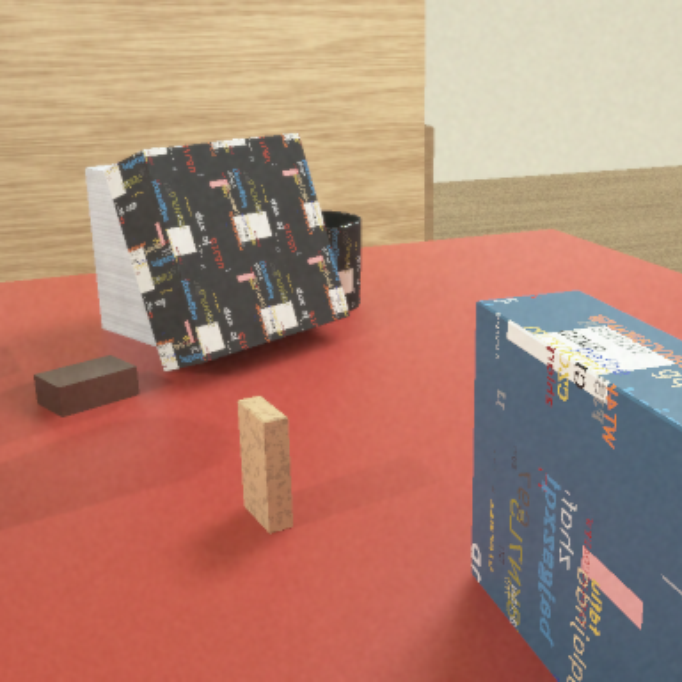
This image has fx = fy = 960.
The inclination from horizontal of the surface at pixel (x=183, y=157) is 70°.
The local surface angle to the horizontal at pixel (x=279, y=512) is 90°.
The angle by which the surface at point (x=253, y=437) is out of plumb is 0°.
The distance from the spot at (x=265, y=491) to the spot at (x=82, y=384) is 19 centimeters.
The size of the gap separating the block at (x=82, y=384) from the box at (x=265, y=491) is 17 centimeters.
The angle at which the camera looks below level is 18°.
